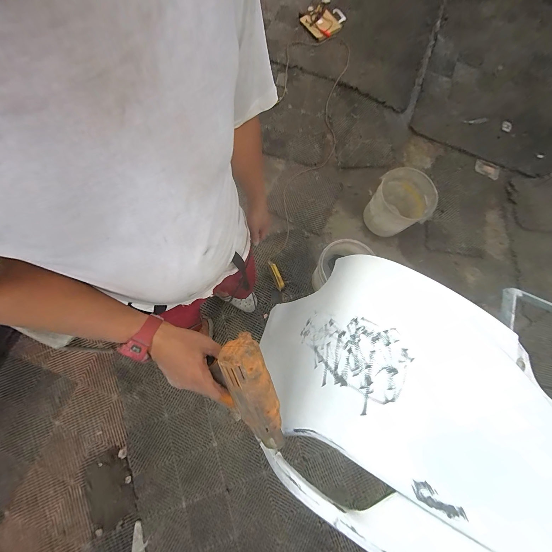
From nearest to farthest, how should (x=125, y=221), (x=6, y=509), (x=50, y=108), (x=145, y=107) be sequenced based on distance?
(x=50, y=108), (x=145, y=107), (x=125, y=221), (x=6, y=509)

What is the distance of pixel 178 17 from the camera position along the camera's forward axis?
0.18 m

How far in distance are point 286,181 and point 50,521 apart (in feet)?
7.07

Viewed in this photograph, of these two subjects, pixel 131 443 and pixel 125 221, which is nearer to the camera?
pixel 125 221

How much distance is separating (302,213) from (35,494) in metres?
2.00

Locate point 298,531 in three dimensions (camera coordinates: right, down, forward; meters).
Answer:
(0.110, 1.226, 1.193)

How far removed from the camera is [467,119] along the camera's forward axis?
1.69m

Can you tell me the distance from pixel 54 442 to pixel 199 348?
57.30 inches

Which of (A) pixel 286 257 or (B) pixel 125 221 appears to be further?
(A) pixel 286 257

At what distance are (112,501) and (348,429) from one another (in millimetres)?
1414

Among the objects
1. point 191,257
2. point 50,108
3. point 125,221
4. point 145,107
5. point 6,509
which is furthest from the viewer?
point 6,509

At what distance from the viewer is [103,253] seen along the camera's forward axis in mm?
273

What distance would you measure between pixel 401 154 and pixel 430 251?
0.73 meters

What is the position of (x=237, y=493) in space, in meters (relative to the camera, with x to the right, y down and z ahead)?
(-0.189, 1.063, 1.215)

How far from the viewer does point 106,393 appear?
130.4 centimetres

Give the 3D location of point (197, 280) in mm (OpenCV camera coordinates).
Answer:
(-132, 7, 417)

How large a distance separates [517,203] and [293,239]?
152.3cm

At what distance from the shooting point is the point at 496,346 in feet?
1.48

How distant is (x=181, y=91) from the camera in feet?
0.67

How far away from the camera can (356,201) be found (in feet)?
5.46

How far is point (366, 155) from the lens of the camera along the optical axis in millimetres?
1730

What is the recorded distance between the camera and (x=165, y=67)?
18.6cm

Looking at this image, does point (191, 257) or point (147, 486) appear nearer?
point (191, 257)
